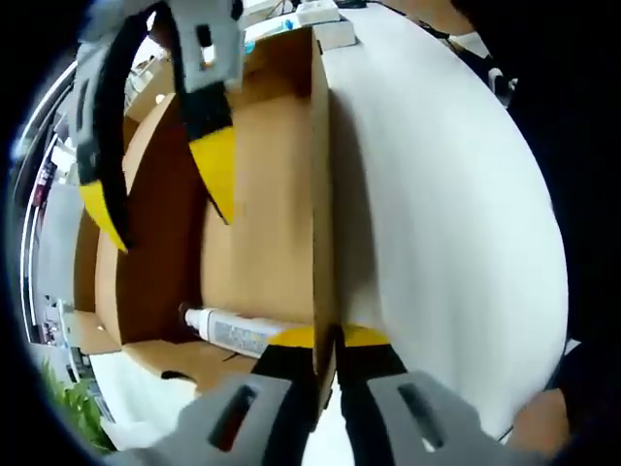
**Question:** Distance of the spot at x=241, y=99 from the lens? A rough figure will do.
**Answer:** ~0.20 m.

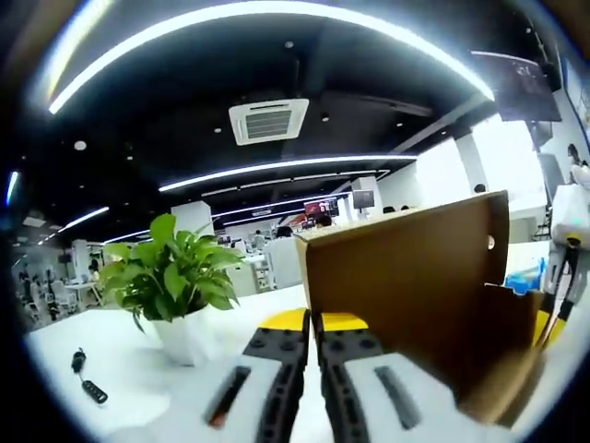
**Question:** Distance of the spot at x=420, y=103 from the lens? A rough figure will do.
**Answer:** ~2.38 m.

